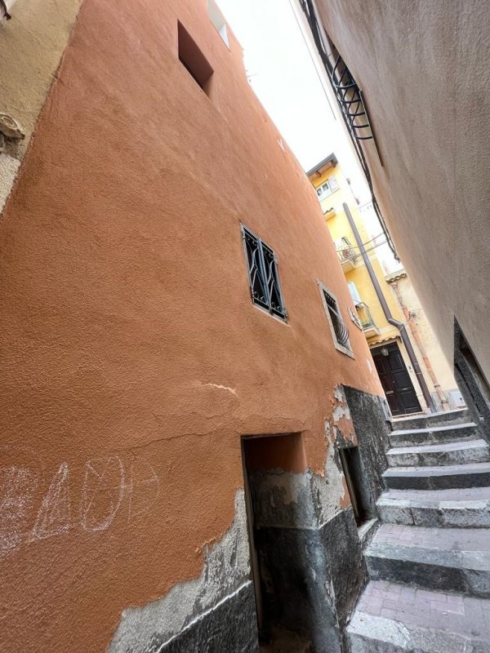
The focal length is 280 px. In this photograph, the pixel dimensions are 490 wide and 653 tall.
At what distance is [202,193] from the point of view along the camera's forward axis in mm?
2604

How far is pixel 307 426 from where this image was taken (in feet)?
9.43

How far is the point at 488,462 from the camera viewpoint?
14.8 ft

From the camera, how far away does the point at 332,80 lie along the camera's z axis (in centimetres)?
416

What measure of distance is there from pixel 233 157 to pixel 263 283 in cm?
176

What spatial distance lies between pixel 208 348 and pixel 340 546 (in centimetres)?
249

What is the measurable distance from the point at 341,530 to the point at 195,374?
2.51 m

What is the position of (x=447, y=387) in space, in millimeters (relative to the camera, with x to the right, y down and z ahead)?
(7573, 2280, 10555)

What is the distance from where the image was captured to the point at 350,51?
299 centimetres

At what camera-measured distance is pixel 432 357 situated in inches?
439

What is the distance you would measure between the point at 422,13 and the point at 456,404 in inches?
472

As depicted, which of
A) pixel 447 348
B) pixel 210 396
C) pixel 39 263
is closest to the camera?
pixel 39 263

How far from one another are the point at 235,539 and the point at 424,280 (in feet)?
17.3

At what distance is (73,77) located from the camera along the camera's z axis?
1.77 metres

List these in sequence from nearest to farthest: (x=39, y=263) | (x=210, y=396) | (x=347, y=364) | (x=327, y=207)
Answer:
(x=39, y=263)
(x=210, y=396)
(x=347, y=364)
(x=327, y=207)

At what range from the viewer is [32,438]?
1021 millimetres

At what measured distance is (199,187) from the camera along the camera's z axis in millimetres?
2594

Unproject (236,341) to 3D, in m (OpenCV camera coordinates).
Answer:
(-0.07, 0.12, 2.29)

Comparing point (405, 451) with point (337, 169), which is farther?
point (337, 169)

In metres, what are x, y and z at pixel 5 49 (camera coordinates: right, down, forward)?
(-1.24, -1.43, 1.45)

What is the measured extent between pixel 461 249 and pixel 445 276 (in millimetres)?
1184

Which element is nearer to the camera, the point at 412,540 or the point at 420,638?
the point at 420,638

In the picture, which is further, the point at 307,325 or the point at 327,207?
the point at 327,207
